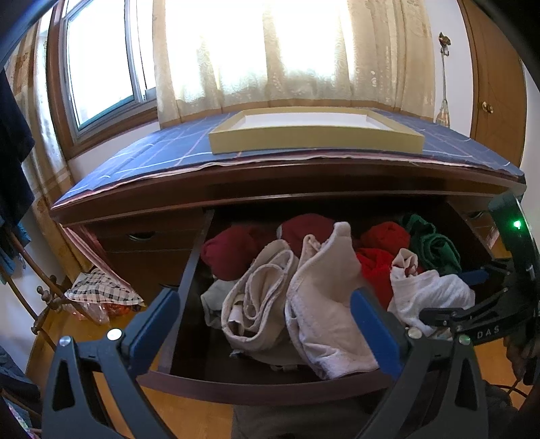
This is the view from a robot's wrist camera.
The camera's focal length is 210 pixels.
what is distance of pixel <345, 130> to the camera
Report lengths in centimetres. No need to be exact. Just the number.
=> 22
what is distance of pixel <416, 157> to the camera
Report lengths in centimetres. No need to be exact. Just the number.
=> 21
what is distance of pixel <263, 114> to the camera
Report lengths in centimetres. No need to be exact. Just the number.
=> 43
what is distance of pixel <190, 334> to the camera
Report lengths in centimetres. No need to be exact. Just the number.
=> 17
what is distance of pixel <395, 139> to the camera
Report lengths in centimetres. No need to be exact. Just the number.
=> 21
